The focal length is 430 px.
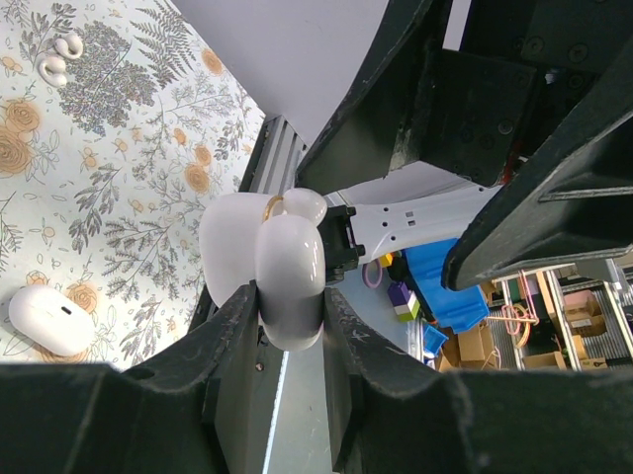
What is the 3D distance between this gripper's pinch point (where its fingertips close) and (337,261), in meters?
0.325

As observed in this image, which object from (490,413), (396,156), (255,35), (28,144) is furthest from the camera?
(255,35)

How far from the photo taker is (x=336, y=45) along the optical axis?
0.658 m

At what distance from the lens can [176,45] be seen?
57.2 cm

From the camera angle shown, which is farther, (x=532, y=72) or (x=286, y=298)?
(x=532, y=72)

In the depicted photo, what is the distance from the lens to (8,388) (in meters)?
0.031

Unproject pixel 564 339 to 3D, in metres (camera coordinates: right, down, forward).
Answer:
(2.043, 0.847, 3.587)

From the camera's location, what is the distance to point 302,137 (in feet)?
2.616

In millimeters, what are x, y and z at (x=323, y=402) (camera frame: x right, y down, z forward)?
(10, 236, 603)

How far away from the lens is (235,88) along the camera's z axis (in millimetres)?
667

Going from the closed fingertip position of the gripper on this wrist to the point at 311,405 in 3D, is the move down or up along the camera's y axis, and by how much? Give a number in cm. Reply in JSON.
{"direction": "down", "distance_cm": 20.9}

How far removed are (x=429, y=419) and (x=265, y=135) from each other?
0.695 metres

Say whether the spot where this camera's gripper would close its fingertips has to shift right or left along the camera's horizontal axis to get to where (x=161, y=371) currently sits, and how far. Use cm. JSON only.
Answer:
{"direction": "left", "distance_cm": 1.7}

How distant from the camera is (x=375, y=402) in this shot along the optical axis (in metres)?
0.055

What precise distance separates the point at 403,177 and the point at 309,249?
2.344 ft

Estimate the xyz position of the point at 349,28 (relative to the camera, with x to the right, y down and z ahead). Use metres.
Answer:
(0.048, -0.311, 0.636)

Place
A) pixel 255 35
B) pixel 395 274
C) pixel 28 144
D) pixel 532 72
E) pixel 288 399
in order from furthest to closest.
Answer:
pixel 395 274 > pixel 255 35 > pixel 288 399 > pixel 28 144 > pixel 532 72

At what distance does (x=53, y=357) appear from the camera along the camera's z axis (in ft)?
1.064

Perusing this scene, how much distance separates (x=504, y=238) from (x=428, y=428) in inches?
3.62

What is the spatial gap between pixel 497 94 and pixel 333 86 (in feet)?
1.892

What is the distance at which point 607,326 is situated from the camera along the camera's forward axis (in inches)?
141.50

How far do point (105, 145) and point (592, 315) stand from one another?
4.252 m

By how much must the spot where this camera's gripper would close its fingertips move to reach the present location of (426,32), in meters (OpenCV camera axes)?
(0.051, -0.098, 0.014)

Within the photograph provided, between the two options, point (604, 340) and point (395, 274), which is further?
point (604, 340)

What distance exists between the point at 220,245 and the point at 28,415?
0.374ft

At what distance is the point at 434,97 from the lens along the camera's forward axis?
0.189 meters

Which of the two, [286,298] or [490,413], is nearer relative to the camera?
[490,413]
